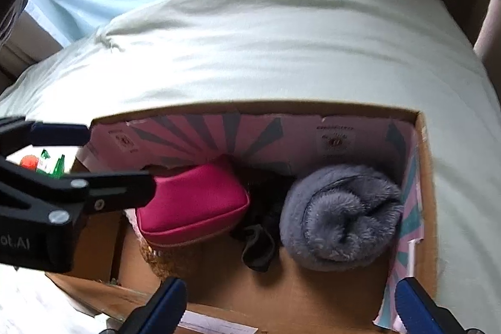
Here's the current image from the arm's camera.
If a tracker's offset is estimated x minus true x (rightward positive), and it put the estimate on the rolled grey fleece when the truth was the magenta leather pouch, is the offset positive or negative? Positive
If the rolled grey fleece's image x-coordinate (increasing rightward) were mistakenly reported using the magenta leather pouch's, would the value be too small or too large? Too small
